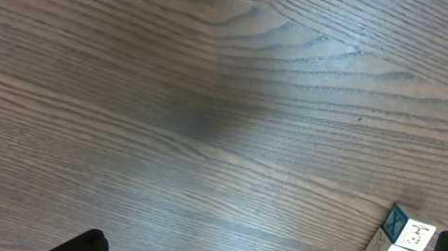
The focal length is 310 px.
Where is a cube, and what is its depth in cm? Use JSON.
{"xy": [410, 229], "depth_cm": 28.4}
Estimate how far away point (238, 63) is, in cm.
25.9
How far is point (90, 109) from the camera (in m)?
0.264
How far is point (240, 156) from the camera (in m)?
0.285
